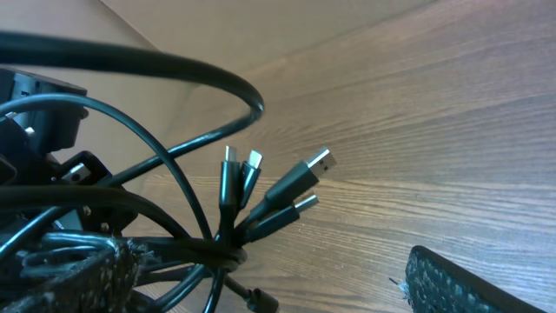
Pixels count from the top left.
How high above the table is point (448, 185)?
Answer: 0.000 metres
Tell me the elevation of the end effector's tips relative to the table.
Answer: 0.307 metres
